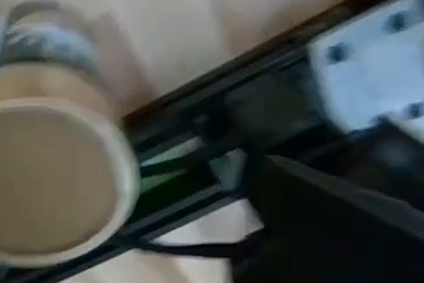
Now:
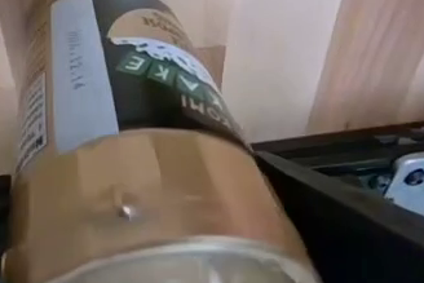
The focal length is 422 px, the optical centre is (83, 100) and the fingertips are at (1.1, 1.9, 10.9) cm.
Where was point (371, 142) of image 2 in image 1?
[289, 40]
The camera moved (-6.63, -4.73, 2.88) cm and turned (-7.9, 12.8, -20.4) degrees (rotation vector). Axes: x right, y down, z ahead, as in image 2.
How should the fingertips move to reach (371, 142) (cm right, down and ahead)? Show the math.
Match in image 1: (289, 40)
Lens distortion: small
Corrected for the turn = (289, 40) rotated by (7.9, -12.8, 20.4) degrees = (203, 43)
Disparity in x = 203 - 371 = -168 px
Pixels from centre = 203 - 83 = 120 px
Depth = (focal length * move right - pixels from centre * move ahead) / disparity = (422 * (-6.63) - 120 * 2.88) / (-168) = (-2797.86 - 345.6) / (-168) = -3143.46 / (-168) = 18.7 cm
Right of the camera ~ 12.9 cm
Down from the camera ~ 1.9 cm
Offset = (right, down, depth) - fingertips = (12.9, 1.9, 18.7) - (1.1, 1.9, 10.9) = (11.8, 0.0, 7.8) cm
If I closed now, would that point be between the fingertips? no
